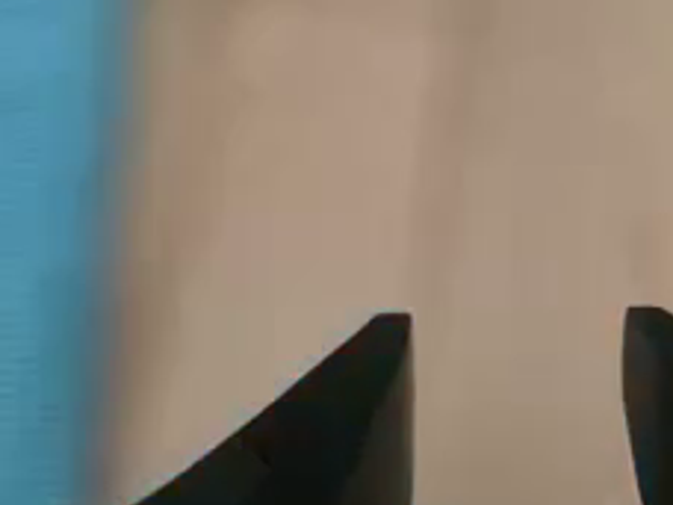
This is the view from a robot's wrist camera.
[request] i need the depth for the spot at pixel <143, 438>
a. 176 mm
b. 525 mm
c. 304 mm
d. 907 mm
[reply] a
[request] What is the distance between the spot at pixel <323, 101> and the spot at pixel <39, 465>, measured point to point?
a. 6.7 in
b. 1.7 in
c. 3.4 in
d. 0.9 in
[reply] c
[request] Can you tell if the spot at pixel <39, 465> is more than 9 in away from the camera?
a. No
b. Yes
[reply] a
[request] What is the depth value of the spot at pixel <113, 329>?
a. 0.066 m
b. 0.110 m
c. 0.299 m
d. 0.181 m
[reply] d
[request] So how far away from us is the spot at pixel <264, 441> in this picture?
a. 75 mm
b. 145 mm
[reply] a
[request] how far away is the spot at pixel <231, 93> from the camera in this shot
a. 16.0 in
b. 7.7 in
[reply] b
